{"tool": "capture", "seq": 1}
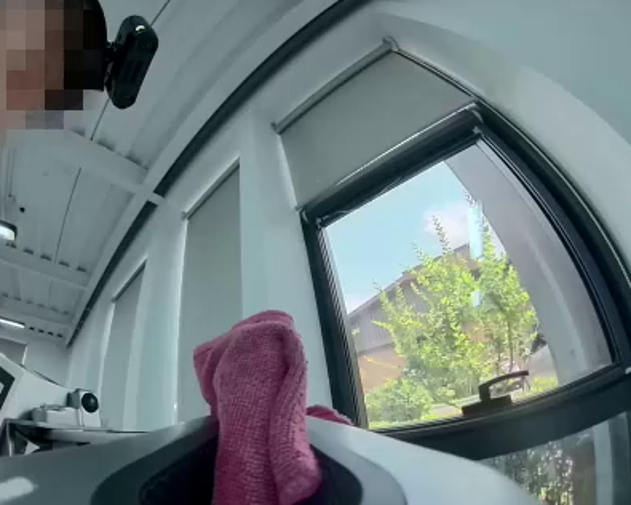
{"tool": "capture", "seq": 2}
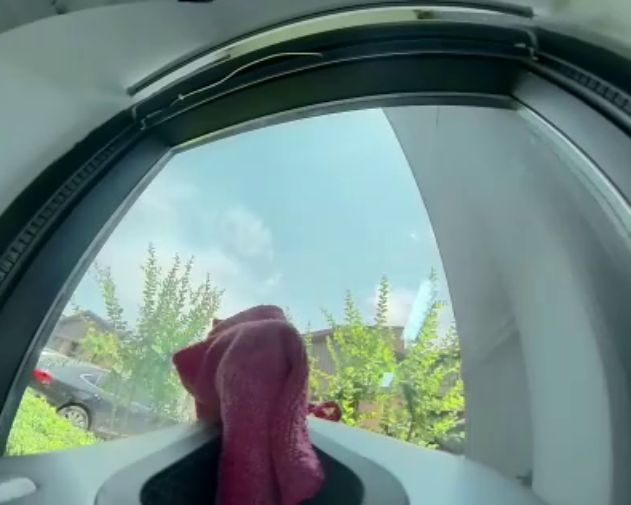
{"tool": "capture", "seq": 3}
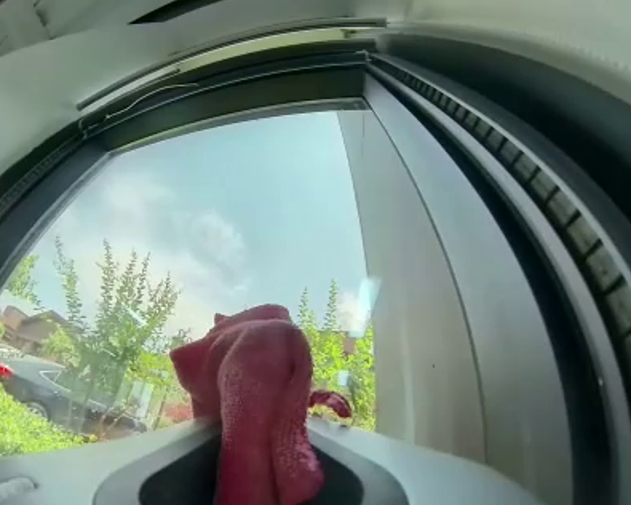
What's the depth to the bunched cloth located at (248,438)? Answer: 62 mm
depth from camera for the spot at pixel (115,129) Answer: 439 mm
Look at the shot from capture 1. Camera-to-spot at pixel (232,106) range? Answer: 1314 mm
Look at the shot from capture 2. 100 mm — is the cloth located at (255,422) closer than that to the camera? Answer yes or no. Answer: yes
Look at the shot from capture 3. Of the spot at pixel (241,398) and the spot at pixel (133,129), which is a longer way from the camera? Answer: the spot at pixel (133,129)
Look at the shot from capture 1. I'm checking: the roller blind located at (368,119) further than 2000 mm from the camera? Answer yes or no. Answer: no
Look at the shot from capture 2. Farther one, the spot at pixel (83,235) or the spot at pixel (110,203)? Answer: the spot at pixel (110,203)
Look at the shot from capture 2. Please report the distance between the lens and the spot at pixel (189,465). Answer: 50 mm
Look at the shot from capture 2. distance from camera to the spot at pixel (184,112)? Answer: 377 mm
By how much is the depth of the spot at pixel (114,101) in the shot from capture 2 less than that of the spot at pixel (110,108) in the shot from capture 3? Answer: 63 mm
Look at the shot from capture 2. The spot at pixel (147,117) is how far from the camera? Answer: 375 mm
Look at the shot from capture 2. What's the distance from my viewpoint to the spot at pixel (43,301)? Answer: 181 mm
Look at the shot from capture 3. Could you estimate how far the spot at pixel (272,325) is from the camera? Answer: 93 mm
